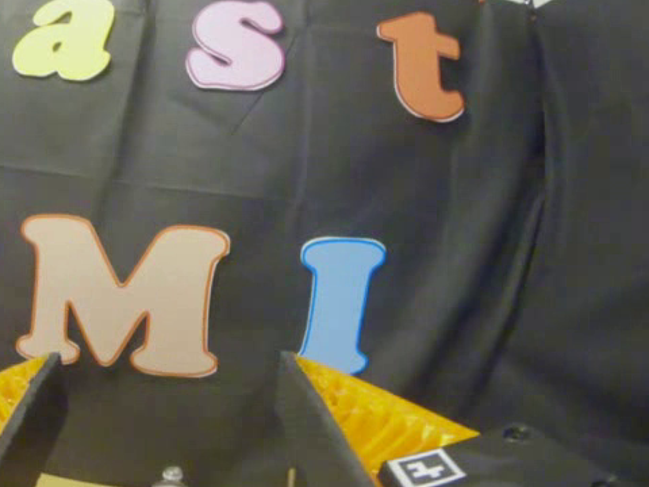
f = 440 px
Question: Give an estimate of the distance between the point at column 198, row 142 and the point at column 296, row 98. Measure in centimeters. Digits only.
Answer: 22.1

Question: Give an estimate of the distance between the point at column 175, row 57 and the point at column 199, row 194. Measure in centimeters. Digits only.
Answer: 32.1

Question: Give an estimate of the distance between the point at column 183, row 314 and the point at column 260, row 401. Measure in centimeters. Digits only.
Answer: 22.9

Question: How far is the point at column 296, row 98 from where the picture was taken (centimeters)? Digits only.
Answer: 79.4

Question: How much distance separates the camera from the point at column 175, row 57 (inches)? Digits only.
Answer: 28.7

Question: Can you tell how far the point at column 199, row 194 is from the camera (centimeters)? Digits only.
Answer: 71.5

